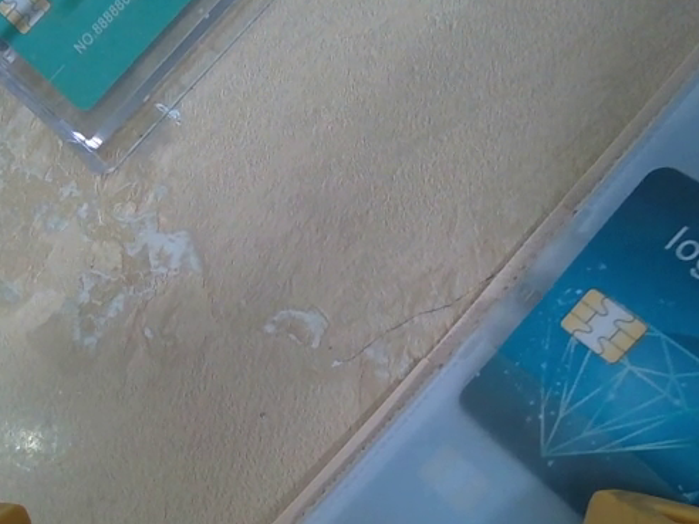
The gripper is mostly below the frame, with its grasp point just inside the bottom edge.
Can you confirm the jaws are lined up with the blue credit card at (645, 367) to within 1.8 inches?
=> No.
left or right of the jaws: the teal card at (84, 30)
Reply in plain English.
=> Left, that's it.
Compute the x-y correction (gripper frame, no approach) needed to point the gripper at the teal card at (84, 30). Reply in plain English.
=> Move the gripper 2.4 inches left and 3.0 inches up.
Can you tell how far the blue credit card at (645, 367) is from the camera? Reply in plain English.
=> Close to 3.7 inches.
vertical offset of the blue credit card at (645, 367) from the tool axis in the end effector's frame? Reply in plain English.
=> It's 0.9 inches up in the gripper's frame.
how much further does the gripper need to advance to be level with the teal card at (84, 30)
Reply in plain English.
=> Roughly 3.9 inches.
